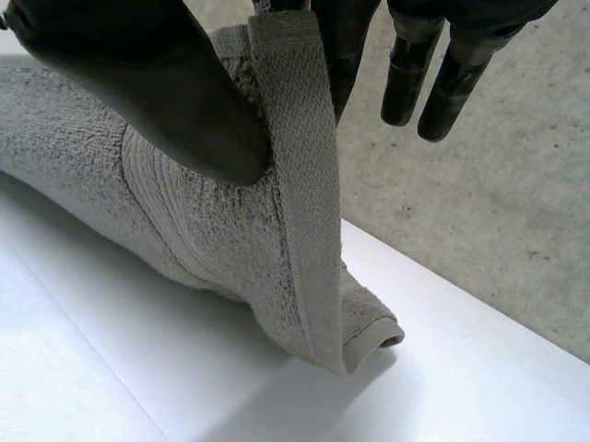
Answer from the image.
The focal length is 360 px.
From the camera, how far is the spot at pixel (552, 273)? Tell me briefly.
Somewhere near 21.4 inches.
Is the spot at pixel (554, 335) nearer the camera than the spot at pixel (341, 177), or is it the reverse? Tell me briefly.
The spot at pixel (554, 335) is nearer.
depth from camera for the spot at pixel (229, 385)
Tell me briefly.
Roughly 11.6 inches.
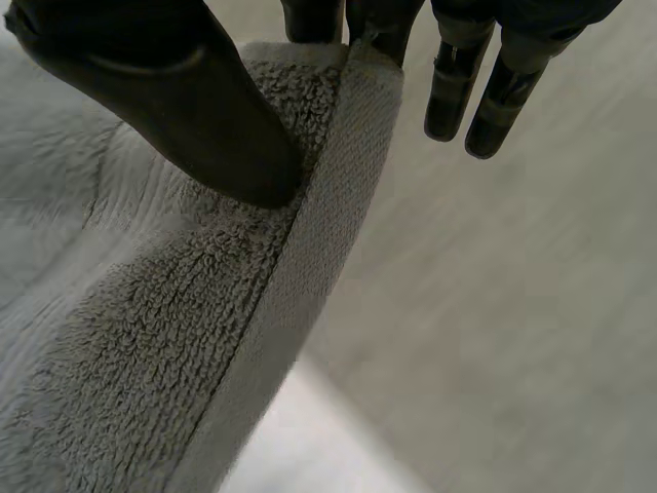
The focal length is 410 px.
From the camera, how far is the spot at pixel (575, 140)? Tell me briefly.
Somewhere near 19.0 inches.
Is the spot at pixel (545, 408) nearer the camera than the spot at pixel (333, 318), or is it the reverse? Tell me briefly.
The spot at pixel (545, 408) is nearer.
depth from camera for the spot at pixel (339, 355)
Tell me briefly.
Roughly 23.2 inches.
